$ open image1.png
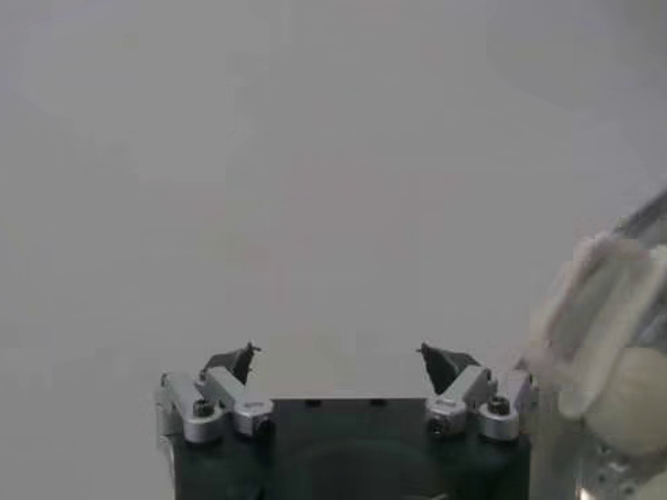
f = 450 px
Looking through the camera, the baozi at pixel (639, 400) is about 30.3 centimetres away.
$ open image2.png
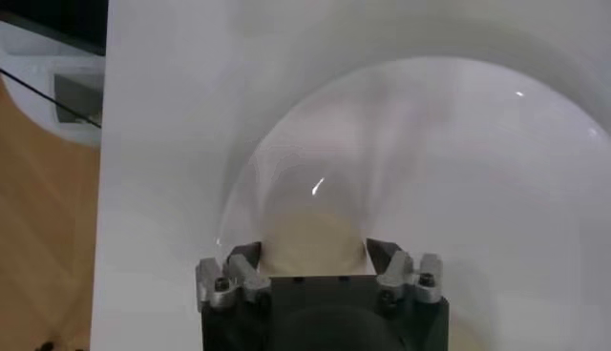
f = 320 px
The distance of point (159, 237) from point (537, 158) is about 30.7 centimetres.
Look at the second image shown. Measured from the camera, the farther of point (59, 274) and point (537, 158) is point (59, 274).
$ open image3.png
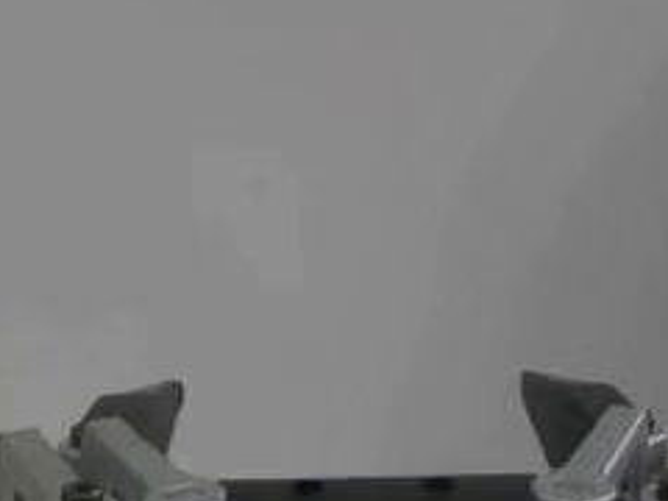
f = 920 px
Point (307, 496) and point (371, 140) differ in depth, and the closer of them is point (307, 496).
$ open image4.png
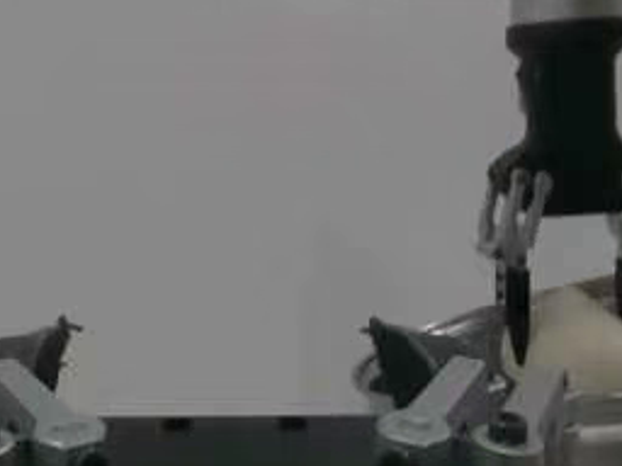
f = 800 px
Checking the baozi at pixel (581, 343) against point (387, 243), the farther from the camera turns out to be point (387, 243).
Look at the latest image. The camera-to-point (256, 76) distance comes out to 65.5 centimetres.
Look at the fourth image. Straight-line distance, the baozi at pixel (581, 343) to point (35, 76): 41.7 centimetres.
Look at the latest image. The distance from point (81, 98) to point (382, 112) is 26.0 centimetres.
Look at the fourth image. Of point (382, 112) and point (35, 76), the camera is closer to point (35, 76).
